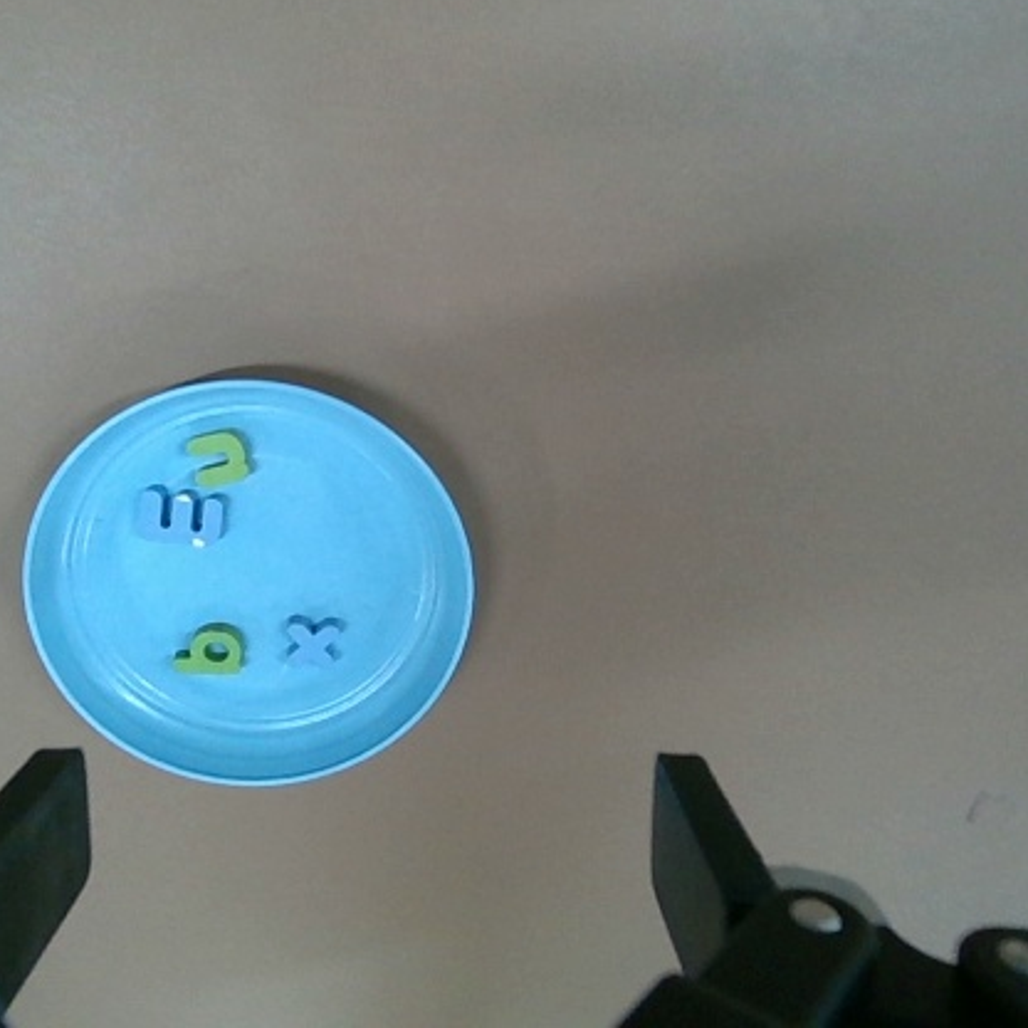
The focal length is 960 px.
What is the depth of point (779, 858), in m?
0.525
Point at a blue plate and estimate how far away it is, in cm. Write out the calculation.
Pixel: (250, 564)
Endpoints: (25, 583), (473, 583)
Size in the image = 473 − 25 = 448 px
Physical size ≈ 20.0 cm
Distance = focal length × physical size / size in the image = 960 × 20.0 / 448 = 42.9 cm
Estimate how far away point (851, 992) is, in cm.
9.4
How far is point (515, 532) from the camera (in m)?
0.458
